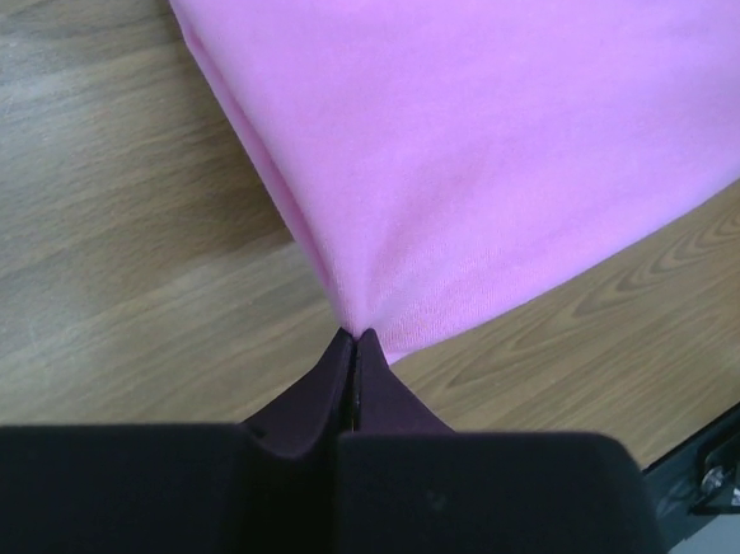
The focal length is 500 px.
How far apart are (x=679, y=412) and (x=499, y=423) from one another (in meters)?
0.192

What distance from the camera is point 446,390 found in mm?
276

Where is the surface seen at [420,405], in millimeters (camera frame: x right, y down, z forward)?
(9, 22, 86)

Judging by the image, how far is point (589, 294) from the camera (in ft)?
0.976

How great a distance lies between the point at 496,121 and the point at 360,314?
0.357 feet

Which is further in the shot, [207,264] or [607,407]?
[607,407]

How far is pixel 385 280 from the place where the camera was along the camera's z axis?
15.4 cm

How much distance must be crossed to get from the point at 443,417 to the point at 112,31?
0.236 m

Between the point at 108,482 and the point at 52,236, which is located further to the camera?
the point at 52,236

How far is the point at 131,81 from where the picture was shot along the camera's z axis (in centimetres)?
16.5

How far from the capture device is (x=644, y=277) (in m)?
0.314

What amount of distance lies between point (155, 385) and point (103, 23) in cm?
13.4

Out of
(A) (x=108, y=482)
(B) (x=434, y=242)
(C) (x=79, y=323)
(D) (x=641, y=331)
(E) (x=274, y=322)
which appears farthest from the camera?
(D) (x=641, y=331)

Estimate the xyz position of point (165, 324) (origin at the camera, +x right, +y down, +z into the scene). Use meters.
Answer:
(-0.081, 0.019, 0.199)

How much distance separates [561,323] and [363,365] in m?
0.221

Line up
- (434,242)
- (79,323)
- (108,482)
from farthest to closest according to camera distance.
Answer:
(79,323), (434,242), (108,482)

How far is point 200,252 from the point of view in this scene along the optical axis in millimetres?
195

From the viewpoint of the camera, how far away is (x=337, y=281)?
0.481ft

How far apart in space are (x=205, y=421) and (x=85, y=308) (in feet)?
0.234

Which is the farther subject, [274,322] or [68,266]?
[274,322]

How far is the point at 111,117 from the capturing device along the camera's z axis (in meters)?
0.167

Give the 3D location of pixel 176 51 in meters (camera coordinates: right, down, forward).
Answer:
(-0.066, -0.076, 0.168)

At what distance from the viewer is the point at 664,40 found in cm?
21.9
